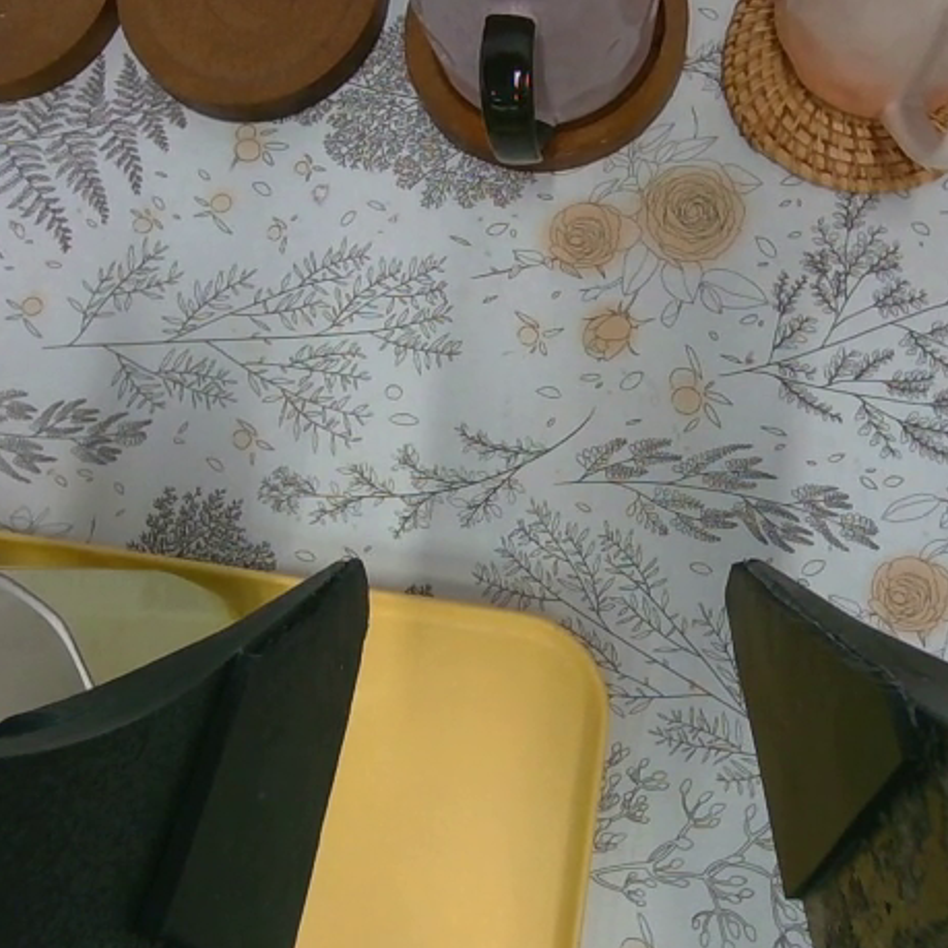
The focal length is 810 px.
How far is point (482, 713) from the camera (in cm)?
28.9
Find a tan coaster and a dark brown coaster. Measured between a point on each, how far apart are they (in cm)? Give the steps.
Tan coaster: at (843, 151), depth ~ 29.5 cm
Dark brown coaster: at (3, 38), depth ~ 32.9 cm
Offset across the image ~ 33.8 cm
Depth offset = 32.9 - 29.5 = 3.4 cm
Straight-line distance = sqrt(offset across the image**2 + depth offset**2) = sqrt(33.8**2 + 3.4**2) = 34.0 cm
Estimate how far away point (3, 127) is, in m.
0.334
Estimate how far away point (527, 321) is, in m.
0.305
